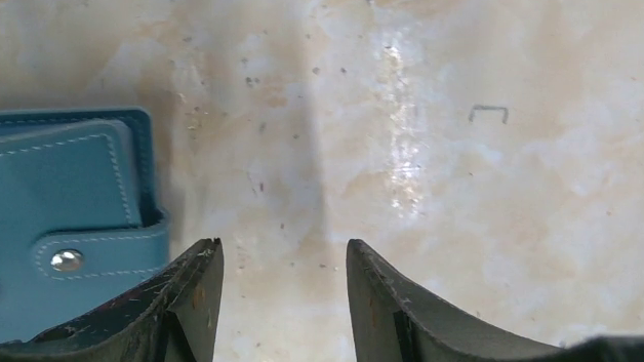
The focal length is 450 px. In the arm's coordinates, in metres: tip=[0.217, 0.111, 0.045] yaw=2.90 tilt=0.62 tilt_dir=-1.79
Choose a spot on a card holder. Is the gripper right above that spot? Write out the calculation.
Card holder: pixel (6, 196)
Spot straight below the gripper: (283, 216)
Gap right in the image: about -0.082 m
Gap up in the image: about 0.020 m
Image right, in the arm's axes = (cos(yaw), sin(yaw)) = (cos(2.90), sin(2.90)) = (-0.971, 0.239)
Image up, in the arm's axes = (-sin(yaw), cos(yaw)) = (-0.239, -0.971)
Move = gap right * image right + gap up * image up = -0.082 * (-0.971, 0.239) + 0.020 * (-0.239, -0.971) = (0.075, -0.039) m
Target = tip + move = (0.217, 0.111) + (0.075, -0.039) = (0.292, 0.072) m
Distance to move = sqrt(0.075^2 + (-0.039)^2) = 0.085 m
Lined up (within 0.02 m)? 0.085 >= 0.02, so no
